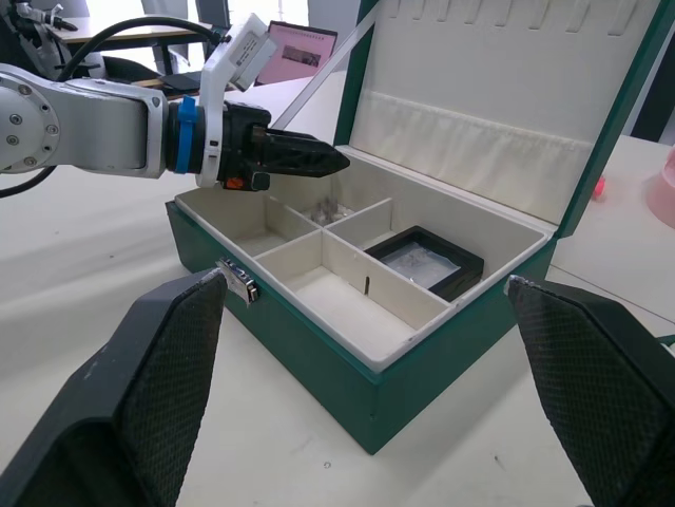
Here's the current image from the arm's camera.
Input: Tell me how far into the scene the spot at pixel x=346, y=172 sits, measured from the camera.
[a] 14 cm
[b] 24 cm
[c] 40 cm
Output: c
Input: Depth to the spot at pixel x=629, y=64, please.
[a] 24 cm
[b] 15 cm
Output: a
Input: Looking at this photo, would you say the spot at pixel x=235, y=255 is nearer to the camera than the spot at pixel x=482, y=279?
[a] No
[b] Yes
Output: b
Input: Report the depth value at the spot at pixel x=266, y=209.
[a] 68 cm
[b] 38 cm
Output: b
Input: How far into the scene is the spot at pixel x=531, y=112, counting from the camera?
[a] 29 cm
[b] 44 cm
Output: a
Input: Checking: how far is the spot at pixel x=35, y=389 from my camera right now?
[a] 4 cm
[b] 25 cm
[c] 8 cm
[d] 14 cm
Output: b
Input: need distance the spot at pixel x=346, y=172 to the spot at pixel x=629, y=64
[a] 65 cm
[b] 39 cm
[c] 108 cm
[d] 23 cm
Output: d
